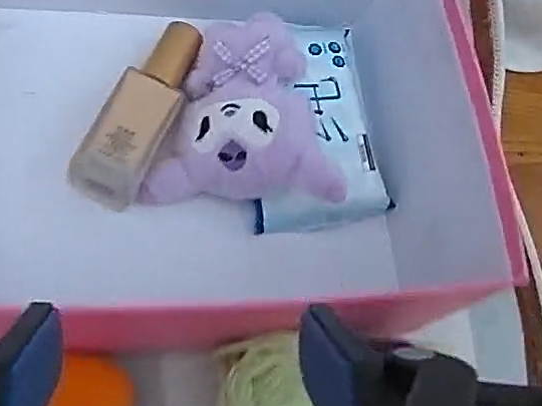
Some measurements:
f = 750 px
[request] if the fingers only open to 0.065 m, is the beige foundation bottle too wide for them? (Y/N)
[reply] N
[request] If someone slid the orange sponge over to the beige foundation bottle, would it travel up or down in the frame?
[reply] up
